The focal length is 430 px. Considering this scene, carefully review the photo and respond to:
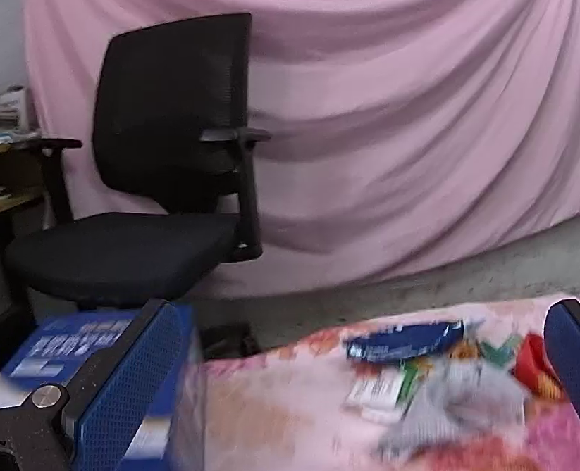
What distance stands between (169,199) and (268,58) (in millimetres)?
452

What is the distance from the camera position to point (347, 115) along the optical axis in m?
1.084

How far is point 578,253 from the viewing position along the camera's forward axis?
1258 mm

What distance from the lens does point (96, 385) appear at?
0.079 meters

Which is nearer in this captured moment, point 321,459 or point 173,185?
point 321,459

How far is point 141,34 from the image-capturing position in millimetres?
1006

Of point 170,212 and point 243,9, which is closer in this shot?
point 243,9

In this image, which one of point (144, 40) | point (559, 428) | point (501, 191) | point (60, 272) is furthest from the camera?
point (501, 191)

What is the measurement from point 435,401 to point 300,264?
930 mm

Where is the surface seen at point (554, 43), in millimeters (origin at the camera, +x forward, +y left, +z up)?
(1005, -766, 554)

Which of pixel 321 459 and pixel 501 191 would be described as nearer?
pixel 321 459

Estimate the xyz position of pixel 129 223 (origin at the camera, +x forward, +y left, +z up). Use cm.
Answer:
(91.8, 35.8, 1.9)

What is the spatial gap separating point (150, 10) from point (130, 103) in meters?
0.270

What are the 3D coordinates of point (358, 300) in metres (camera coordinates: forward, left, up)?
(1.305, -0.204, -0.200)

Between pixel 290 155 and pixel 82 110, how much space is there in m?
0.586

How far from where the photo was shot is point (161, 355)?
0.104 m

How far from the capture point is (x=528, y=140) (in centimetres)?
108.4

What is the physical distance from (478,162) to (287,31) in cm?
63.6

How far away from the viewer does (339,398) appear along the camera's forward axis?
13.16 inches

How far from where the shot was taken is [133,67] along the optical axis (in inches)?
39.64

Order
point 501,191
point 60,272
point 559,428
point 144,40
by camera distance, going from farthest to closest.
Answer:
point 501,191, point 144,40, point 60,272, point 559,428

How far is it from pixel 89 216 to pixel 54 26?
0.537m

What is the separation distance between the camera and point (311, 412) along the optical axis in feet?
1.038
